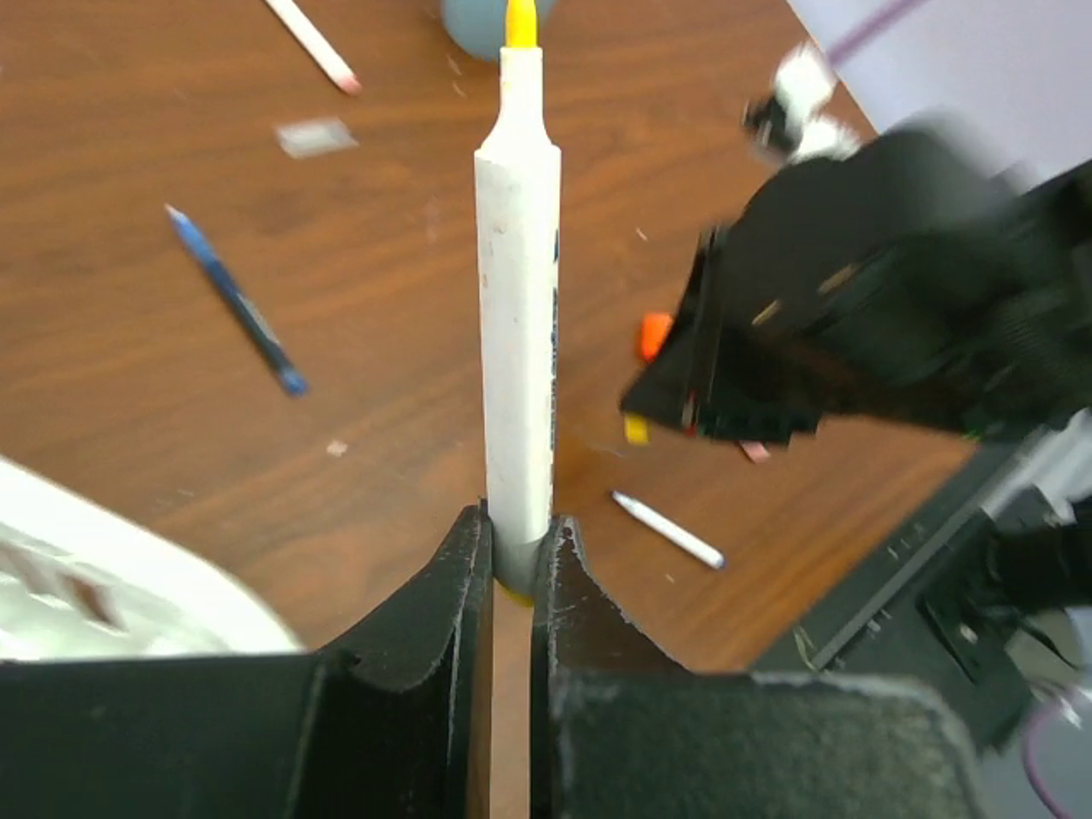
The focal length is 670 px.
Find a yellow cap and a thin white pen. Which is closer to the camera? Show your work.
Yellow cap: pixel (517, 29), depth ≈ 8.5 cm
Thin white pen: pixel (691, 545), depth ≈ 41.0 cm
Comparison: 8.5 < 41.0
Answer: yellow cap
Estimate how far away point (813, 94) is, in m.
0.283
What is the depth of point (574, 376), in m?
0.427
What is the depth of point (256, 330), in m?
0.346
